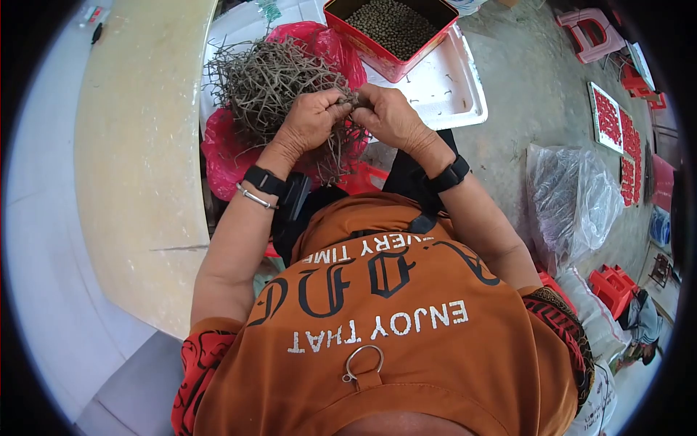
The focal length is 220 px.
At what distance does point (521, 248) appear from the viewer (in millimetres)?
220

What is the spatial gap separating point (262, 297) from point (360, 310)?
97 millimetres

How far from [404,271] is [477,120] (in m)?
0.354

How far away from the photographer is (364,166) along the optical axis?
0.804 m

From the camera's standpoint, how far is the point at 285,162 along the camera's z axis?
0.895ft

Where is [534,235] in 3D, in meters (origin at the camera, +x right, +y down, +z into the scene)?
(0.985, 0.076, 0.863)

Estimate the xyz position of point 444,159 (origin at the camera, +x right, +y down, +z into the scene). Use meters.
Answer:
(0.120, -0.076, 0.249)

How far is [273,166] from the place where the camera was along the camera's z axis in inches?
10.43

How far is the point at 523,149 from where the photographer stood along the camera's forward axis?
2.616ft

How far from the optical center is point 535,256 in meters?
0.953

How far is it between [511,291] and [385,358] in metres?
0.116

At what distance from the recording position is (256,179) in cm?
26.4

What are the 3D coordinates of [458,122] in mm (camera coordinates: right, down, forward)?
(213, -188, 358)

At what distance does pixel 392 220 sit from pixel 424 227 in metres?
0.041

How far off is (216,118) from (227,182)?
0.475ft

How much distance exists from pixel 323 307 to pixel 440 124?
36.8cm

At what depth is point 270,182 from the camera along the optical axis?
0.888ft

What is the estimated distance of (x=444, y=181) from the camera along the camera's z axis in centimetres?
26.5
